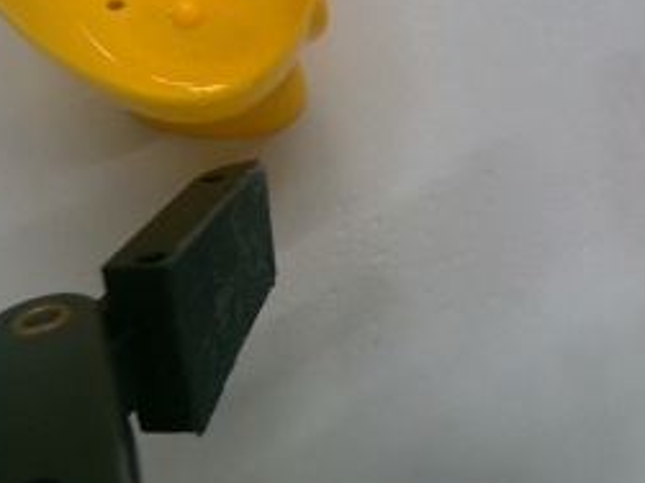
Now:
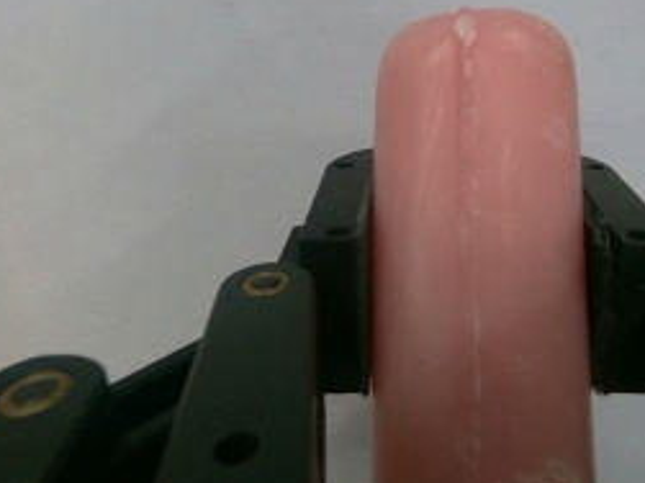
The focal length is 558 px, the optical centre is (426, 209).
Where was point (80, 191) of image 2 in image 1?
[472, 33]
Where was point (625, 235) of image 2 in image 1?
on the gripper
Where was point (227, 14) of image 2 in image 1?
out of view
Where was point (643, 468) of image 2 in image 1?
out of view
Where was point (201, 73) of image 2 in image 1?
out of view
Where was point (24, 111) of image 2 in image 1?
out of view
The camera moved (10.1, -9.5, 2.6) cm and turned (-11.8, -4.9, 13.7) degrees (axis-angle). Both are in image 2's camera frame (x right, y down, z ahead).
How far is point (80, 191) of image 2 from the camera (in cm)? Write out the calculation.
Same point in image 1: (472, 33)
Lens distortion: small
Without the rotation = (472, 33) rotated by (11.8, 4.9, -13.7) degrees = (465, -118)
Disparity in x = 465 - 80 = 385 px
Pixels from centre = 465 - 426 = 39 px
Depth = (focal length * move right - pixels from centre * move ahead) / disparity = (558 * 10.1 - 39 * 2.6) / 385 = (5635.8 - 101.4) / 385 = 5534.4 / 385 = 14.4 cm
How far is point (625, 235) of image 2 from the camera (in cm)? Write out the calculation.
Same point in image 1: it moves with the camera, so can't triangulate
Depth by eye ~ 7.7 cm
